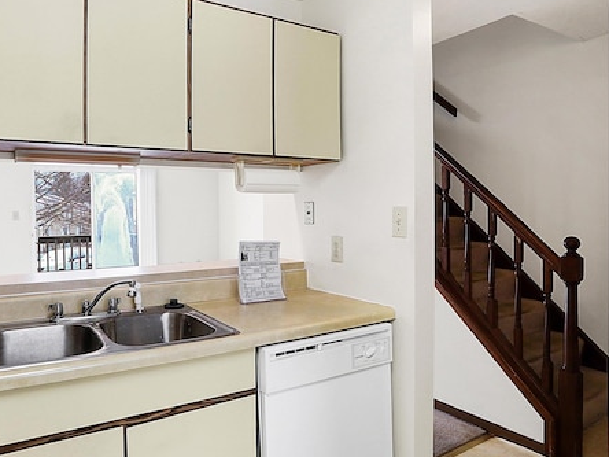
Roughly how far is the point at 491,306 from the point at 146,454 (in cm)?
208

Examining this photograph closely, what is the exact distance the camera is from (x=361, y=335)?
71.2 inches

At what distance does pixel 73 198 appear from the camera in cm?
525

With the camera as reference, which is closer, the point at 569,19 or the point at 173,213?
the point at 569,19

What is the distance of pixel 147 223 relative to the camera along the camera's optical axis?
17.6 ft

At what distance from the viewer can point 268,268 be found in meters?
2.13

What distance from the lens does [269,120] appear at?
1.96m

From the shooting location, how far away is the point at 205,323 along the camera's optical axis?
1716 millimetres

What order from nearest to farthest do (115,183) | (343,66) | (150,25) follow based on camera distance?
(150,25)
(343,66)
(115,183)

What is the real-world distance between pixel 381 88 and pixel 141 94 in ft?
3.19

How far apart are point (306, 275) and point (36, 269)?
409cm

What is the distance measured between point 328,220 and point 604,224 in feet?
7.15

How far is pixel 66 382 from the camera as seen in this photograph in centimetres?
124

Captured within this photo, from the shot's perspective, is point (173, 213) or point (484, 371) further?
point (173, 213)

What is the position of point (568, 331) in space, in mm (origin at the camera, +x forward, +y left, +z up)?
(2432, -1305, -511)

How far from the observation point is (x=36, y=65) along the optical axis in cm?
145

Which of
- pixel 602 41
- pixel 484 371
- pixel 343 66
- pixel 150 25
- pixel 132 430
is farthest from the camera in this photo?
pixel 602 41

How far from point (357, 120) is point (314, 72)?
0.94ft

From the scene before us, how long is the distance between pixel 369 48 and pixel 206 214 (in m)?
3.98

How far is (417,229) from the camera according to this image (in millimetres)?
1866

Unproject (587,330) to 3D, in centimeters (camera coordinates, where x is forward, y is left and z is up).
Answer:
(349, -201, -72)

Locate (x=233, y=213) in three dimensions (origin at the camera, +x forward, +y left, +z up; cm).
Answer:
(539, 83, 18)
